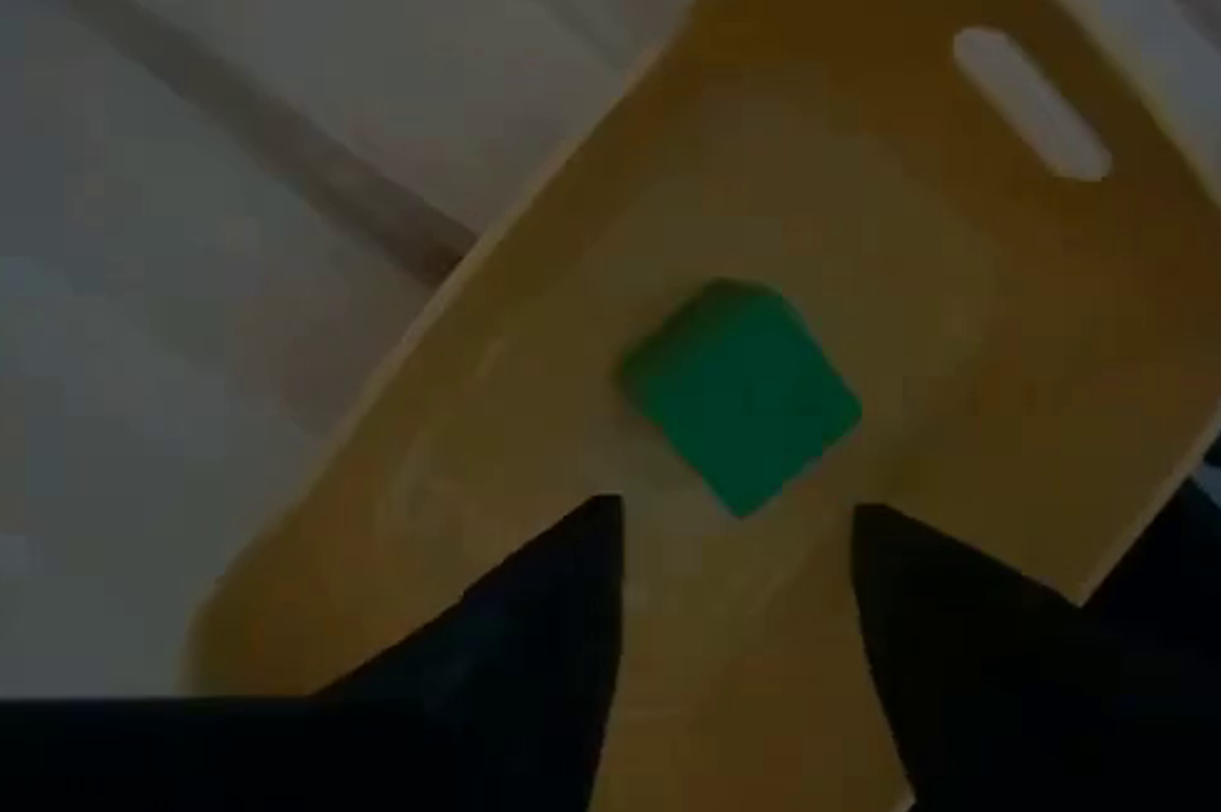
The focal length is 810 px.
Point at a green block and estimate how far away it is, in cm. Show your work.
Position in the image: (738, 392)
Edge pixels: (674, 313), (808, 467)
Apparent size = √((808 − 674)² + (467 − 313)²) = 204 px
Real size ≈ 3.8 cm
Distance = focal length × real size / apparent size = 810 × 3.8 / 204 = 15.1 cm
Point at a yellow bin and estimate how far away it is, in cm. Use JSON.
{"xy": [1112, 265], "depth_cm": 14.5}
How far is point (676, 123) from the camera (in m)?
0.151
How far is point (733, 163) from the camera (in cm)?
15.5
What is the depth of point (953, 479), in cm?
16.7
